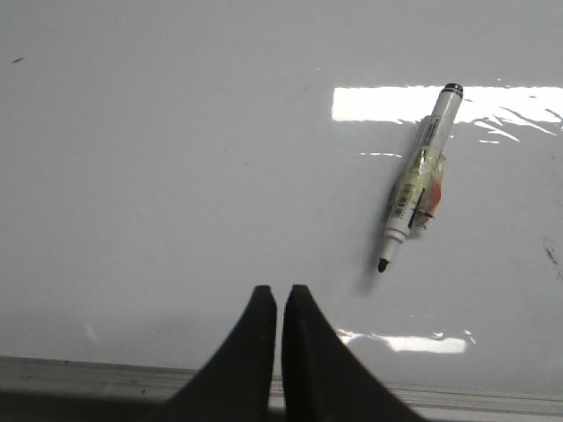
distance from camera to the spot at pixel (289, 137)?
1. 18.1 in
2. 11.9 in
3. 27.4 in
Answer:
2
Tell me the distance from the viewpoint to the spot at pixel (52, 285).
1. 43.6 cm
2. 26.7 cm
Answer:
2
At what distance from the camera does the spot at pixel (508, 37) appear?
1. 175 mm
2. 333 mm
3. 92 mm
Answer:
2
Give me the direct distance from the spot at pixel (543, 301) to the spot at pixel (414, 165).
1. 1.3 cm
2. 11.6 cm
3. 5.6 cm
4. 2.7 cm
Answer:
2
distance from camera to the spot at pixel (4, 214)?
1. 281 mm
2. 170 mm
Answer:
1
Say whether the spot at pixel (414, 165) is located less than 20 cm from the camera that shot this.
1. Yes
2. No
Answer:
2
